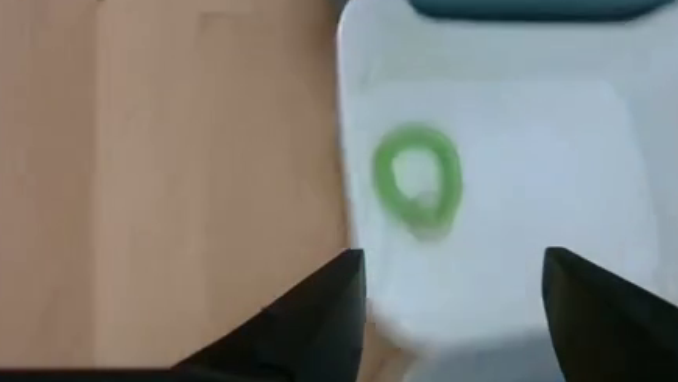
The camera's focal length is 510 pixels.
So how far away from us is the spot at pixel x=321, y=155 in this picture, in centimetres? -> 26.0 centimetres
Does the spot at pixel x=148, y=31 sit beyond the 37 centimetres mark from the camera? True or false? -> false
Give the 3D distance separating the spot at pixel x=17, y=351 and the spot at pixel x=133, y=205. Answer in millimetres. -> 73 millimetres
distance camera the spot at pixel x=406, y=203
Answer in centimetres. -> 25.2 centimetres
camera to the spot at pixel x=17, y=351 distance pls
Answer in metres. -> 0.226 metres
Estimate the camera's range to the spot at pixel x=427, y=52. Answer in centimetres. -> 22.9 centimetres
